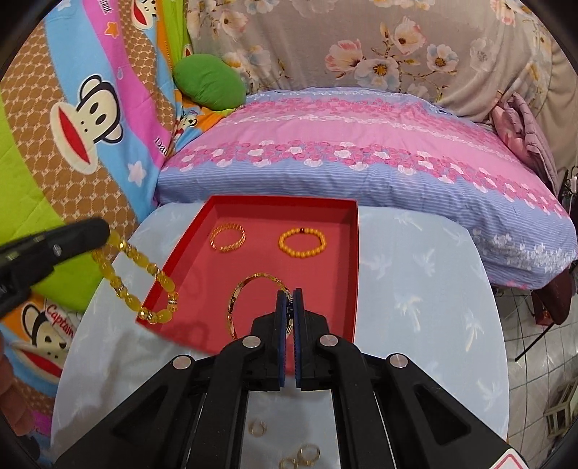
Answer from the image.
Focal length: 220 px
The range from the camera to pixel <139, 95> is 39.4 cm.
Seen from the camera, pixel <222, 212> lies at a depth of 38.4 cm.
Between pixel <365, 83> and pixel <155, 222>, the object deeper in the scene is pixel <365, 83>.
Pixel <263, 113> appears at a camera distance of 73.1 cm.
